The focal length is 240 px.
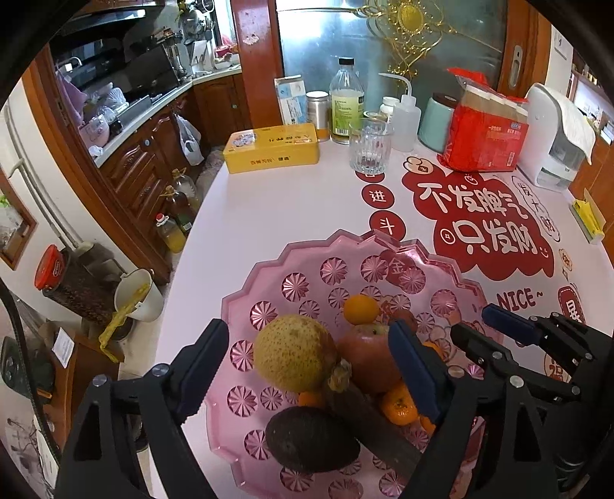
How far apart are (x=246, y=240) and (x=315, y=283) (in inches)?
5.61

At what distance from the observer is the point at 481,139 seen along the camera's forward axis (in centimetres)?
34.1

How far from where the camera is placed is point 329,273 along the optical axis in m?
0.24

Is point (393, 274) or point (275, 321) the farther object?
point (393, 274)

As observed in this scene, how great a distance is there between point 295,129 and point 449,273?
400 millimetres

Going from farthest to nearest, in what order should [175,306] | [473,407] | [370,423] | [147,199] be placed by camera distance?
[147,199] → [175,306] → [370,423] → [473,407]

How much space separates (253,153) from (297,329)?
14.24 inches

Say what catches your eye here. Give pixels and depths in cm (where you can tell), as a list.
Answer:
- red apple (368,357): 17.4 cm
- yellow rectangular tin (273,154): 41.1 cm
- white round table (269,215): 35.9 cm
- ribbed clear drinking glass (370,152)
- speckled yellow-green pear (294,353): 15.6 cm
- dark avocado (311,438): 12.9 cm

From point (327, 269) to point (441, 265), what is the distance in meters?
0.12

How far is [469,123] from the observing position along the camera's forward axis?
321 millimetres

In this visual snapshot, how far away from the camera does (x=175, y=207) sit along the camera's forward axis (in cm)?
120.9

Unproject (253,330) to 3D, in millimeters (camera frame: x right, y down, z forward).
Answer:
(-49, 66, 212)

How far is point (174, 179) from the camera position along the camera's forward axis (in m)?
1.26

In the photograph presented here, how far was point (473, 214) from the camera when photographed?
34.1 centimetres

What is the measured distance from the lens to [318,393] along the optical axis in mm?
171

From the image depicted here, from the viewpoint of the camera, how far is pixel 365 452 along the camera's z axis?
15.9cm

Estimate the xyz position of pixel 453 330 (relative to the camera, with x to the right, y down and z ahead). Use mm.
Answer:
(108, 51, 143)

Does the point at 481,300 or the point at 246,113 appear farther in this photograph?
the point at 246,113
